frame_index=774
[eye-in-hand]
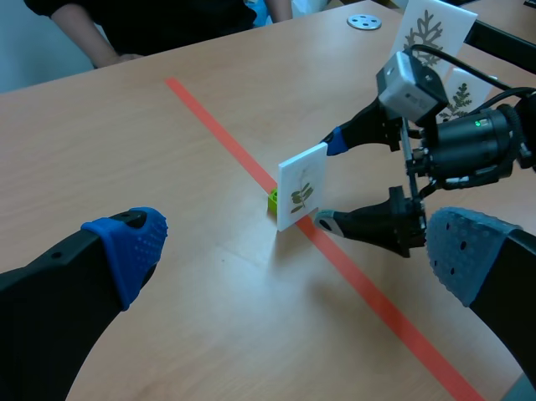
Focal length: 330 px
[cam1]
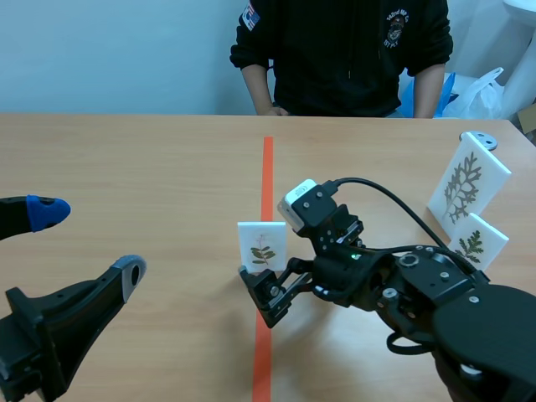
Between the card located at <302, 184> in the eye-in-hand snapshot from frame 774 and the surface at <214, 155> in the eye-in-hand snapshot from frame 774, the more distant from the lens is the surface at <214, 155> in the eye-in-hand snapshot from frame 774.
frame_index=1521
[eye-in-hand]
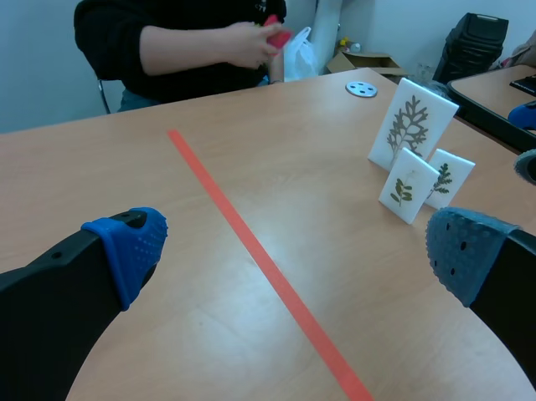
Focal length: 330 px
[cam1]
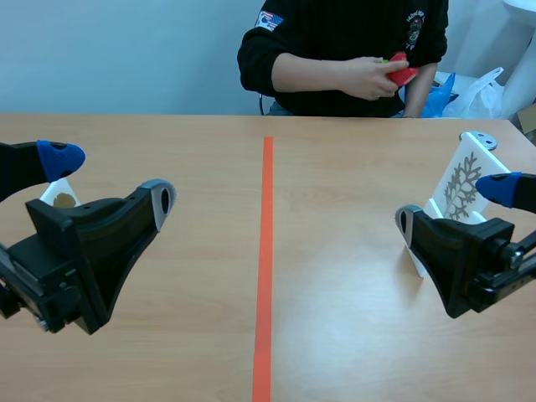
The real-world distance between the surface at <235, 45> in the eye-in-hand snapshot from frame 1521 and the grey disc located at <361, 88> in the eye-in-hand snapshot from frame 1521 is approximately three hundred twenty-three millimetres.
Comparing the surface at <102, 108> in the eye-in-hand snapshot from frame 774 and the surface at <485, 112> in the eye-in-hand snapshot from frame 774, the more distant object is the surface at <102, 108> in the eye-in-hand snapshot from frame 774.
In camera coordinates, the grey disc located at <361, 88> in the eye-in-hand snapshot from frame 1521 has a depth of seven hundred ninety-three millimetres.
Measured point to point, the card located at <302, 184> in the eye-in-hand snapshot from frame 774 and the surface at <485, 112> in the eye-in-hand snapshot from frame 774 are one hundred sixty-five millimetres apart.
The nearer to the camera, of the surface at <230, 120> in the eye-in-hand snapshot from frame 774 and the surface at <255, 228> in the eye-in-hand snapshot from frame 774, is the surface at <255, 228> in the eye-in-hand snapshot from frame 774.
